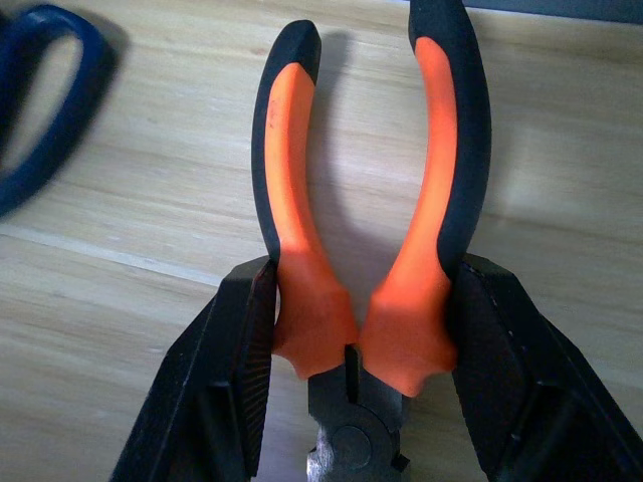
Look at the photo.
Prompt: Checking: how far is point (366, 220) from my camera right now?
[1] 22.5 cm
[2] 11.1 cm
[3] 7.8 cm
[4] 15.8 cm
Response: [2]

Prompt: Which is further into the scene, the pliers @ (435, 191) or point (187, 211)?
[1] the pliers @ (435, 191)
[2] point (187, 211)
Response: [2]

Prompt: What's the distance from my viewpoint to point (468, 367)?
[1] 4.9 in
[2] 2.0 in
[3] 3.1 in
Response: [3]

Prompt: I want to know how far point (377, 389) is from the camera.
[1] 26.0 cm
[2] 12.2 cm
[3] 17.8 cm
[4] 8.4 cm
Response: [4]

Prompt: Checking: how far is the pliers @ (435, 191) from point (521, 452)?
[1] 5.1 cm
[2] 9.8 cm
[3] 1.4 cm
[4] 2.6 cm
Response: [1]

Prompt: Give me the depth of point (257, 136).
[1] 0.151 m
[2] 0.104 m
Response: [2]

